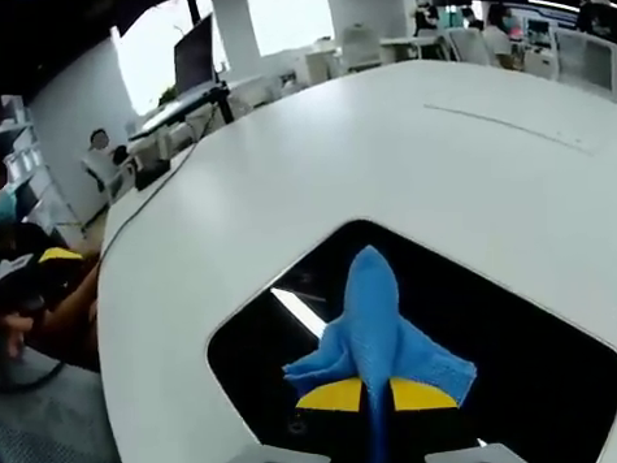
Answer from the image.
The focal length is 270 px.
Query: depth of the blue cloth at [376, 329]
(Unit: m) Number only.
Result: 0.111
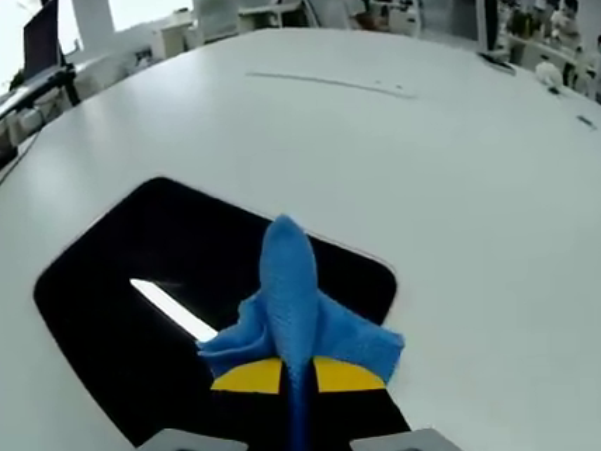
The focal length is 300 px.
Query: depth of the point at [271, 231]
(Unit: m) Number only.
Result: 0.140
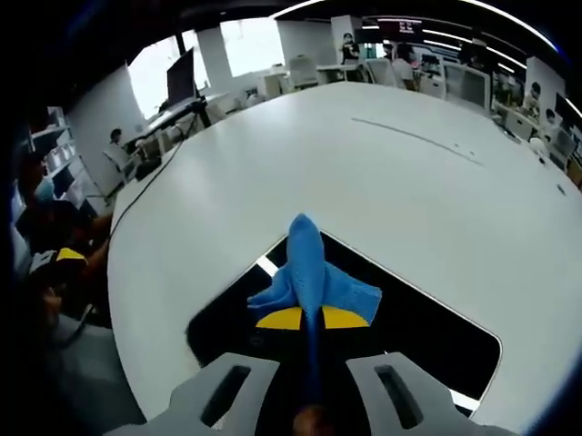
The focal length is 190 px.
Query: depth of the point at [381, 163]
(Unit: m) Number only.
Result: 0.244
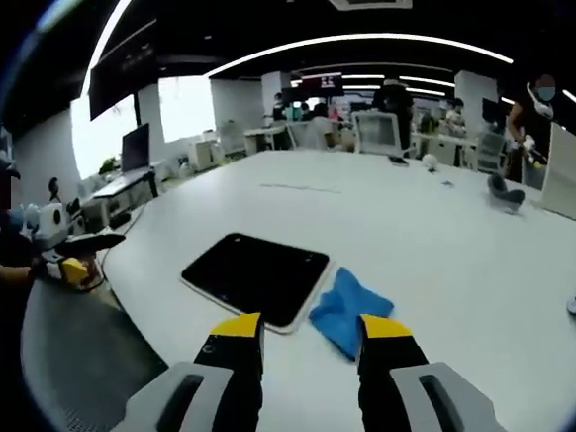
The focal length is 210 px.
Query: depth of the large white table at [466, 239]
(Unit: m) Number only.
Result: 0.328
